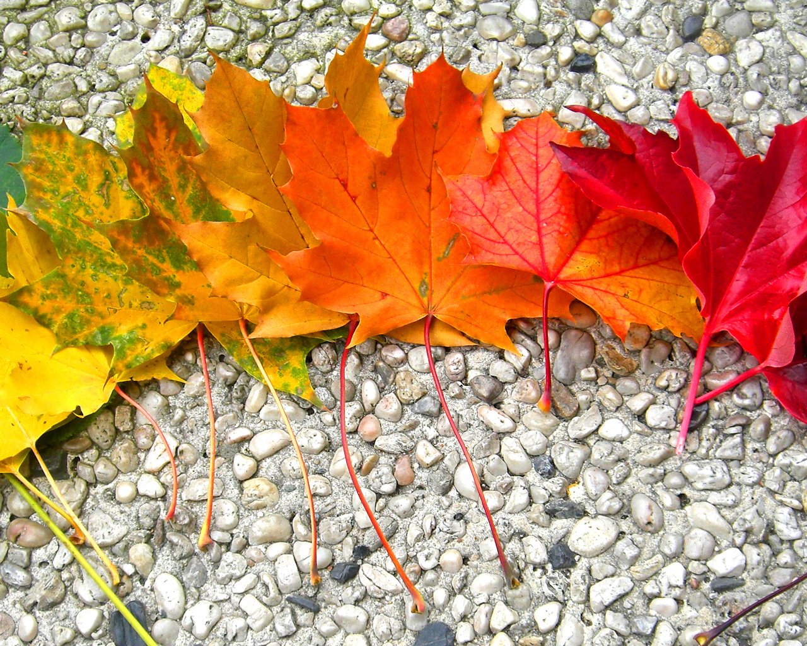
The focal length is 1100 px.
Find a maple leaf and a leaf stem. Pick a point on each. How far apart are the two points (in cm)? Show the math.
Maple leaf: pixel (401, 234), depth ≈ 36.6 cm
Leaf stem: pixel (348, 464), depth ≈ 37.0 cm
Gap in the image plane ≈ 7.9 cm
Depth gap = 37.0 − 36.6 = 0.4 cm
Distance = √(gap in the image plane² + depth gap²) = √(7.9² + 0.4²) = 7.9 cm
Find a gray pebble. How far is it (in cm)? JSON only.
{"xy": [573, 355], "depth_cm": 38.2}
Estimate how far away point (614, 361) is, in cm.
38.1
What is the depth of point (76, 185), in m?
0.38
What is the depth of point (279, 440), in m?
0.38
